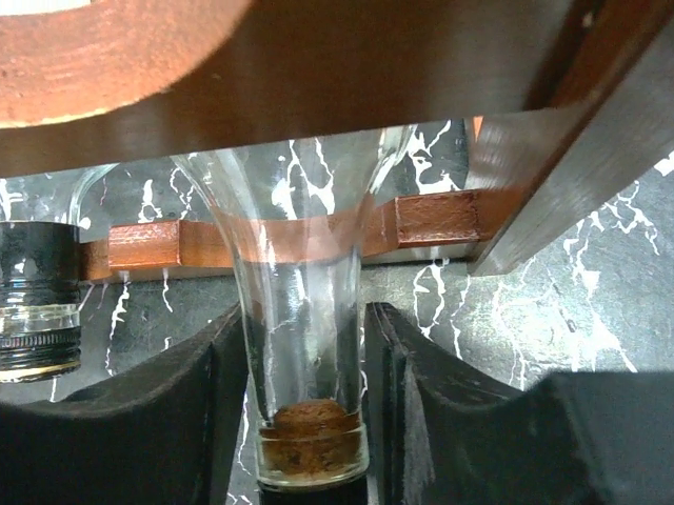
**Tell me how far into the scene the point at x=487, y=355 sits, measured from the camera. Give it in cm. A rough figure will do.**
About 16 cm.

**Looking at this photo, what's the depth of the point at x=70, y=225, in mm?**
The camera is 164 mm from the point at x=70, y=225.

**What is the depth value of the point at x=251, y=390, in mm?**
121 mm.

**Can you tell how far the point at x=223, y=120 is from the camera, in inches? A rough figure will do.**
Around 2 in.

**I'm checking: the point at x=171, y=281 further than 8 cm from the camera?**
yes

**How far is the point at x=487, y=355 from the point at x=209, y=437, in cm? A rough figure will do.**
Just about 11 cm.

